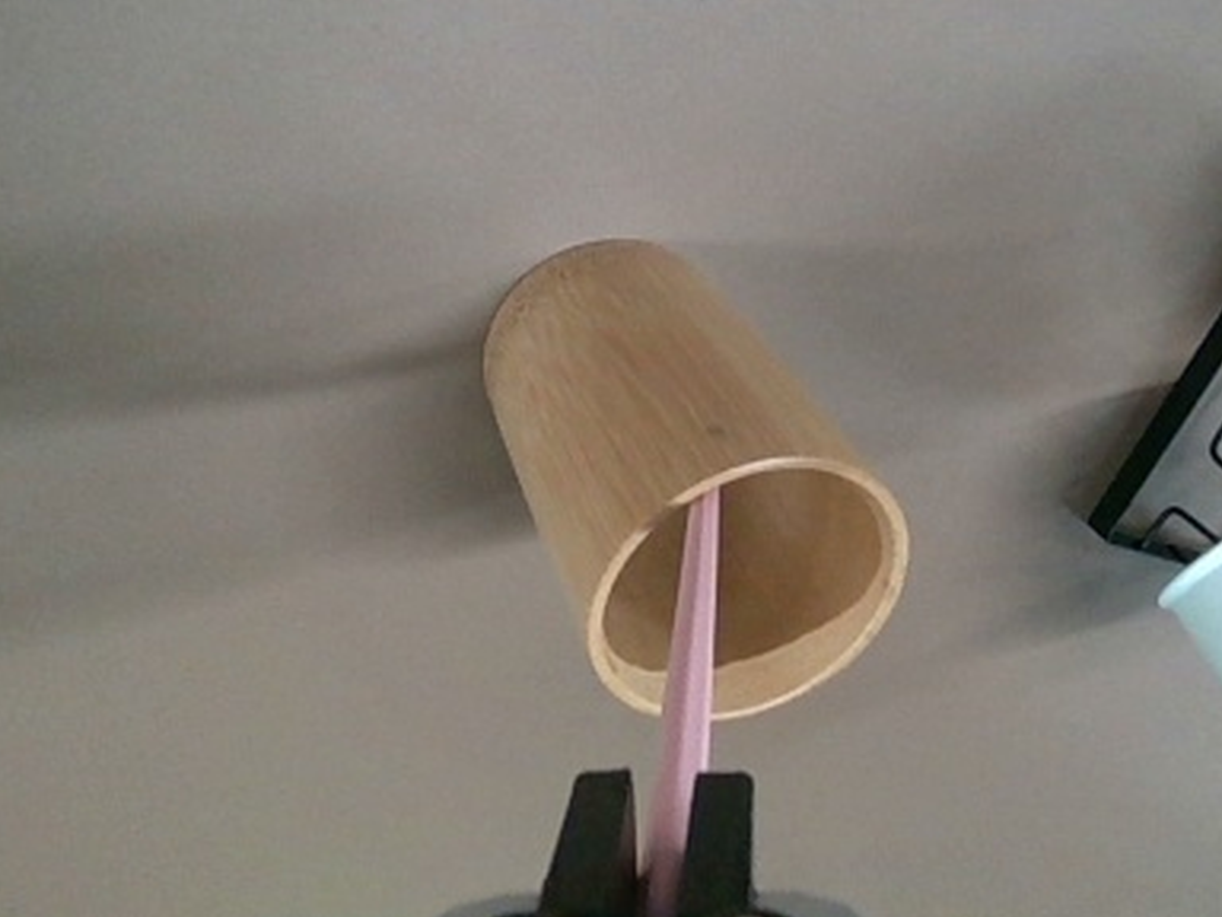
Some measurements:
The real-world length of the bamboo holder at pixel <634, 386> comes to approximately 14.3 centimetres.
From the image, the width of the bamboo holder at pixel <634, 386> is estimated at 7.6 centimetres.
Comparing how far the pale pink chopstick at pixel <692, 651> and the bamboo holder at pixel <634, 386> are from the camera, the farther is the bamboo holder.
